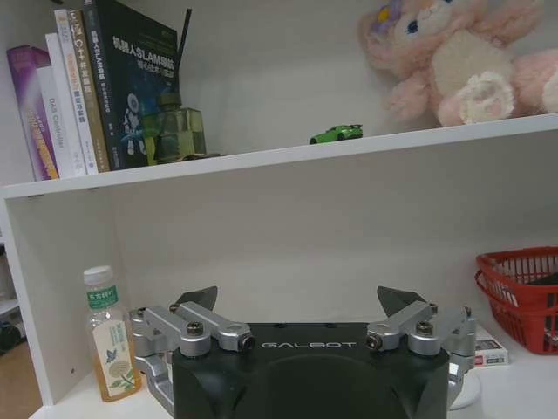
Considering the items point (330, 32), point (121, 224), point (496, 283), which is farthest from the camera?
point (121, 224)

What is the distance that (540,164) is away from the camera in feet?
2.012

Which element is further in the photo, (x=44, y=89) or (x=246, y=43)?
(x=246, y=43)

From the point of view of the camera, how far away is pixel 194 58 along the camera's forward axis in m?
0.658

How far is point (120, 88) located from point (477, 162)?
621mm

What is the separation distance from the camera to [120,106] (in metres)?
0.515

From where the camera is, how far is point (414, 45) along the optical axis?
0.533m

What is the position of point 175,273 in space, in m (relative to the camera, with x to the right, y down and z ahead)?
(-0.223, 0.126, 0.732)

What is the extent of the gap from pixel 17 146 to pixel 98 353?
33.6 cm

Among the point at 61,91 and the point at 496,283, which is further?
the point at 496,283

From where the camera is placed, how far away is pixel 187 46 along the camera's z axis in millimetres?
655

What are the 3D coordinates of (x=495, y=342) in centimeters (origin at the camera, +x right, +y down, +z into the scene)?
(32.6, 19.4, 51.4)

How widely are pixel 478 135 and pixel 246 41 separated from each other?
1.467 feet

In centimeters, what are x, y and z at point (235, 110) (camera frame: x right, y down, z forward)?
(-8.6, -20.1, 66.3)

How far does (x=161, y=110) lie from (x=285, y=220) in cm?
30.1

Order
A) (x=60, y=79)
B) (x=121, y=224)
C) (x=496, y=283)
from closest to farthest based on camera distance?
(x=60, y=79) → (x=496, y=283) → (x=121, y=224)

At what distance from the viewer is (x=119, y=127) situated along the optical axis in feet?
1.669

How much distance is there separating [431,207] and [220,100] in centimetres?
45.2

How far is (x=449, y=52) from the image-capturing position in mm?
511

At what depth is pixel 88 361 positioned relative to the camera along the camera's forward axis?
614 millimetres

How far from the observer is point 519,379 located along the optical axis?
0.465 meters

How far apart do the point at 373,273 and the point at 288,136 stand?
1.038ft

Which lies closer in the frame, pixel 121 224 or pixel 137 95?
pixel 137 95
